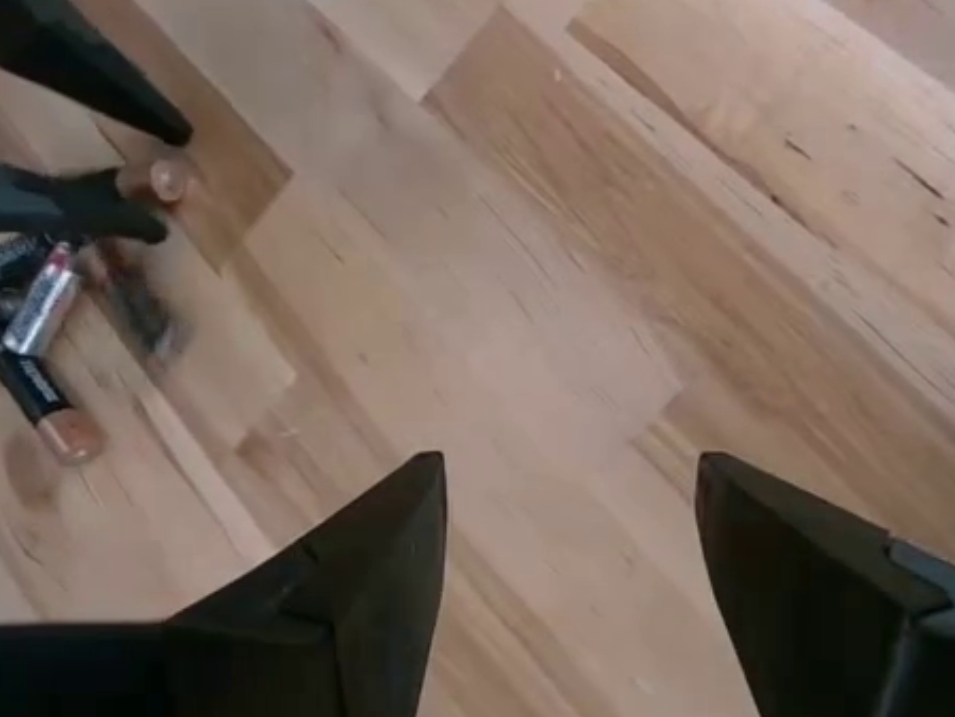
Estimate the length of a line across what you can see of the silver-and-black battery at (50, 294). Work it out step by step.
Actual span ≈ 4.1 cm
Edge pixels: (19, 353), (73, 254)
Span in pixels = sqrt((73 - 19)^2 + (353 - 254)^2) = 113 px
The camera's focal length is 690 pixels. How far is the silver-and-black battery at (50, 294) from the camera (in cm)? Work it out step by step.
Depth = focal length * actual span / span in pixels = 690 * 4.1 / 113 = 25.0 cm
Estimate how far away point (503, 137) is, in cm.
20.5
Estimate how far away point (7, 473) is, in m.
0.259
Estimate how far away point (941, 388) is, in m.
0.165
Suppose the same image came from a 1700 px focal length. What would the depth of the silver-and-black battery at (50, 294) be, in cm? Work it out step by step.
Depth = focal length * actual span / span in pixels = 1700 * 4.1 / 113 = 61.7 cm
